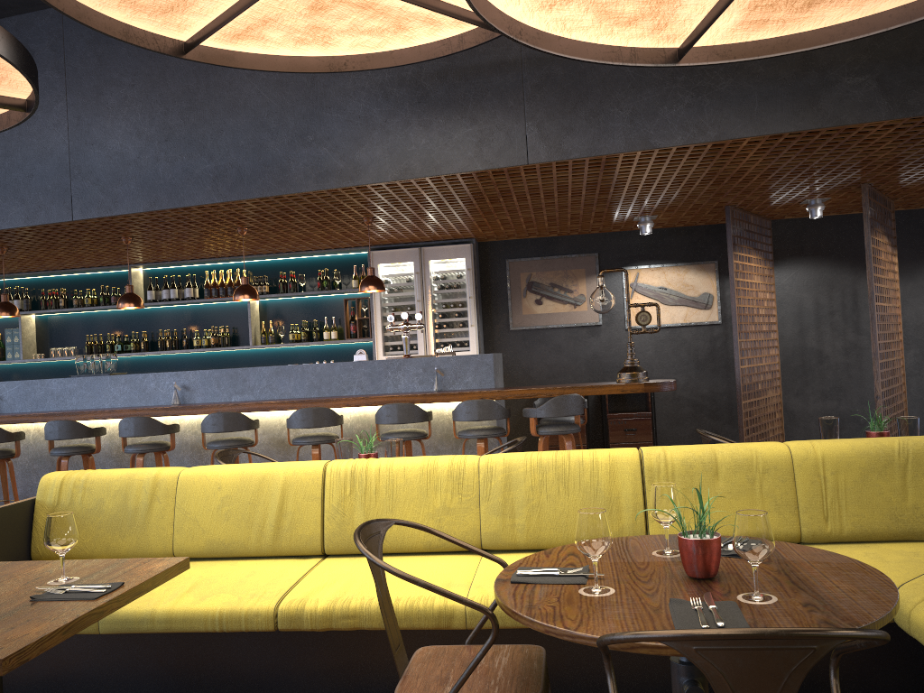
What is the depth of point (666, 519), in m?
2.329
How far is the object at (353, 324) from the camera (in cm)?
922.4
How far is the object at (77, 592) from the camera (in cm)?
231.3
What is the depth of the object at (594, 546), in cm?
204.5
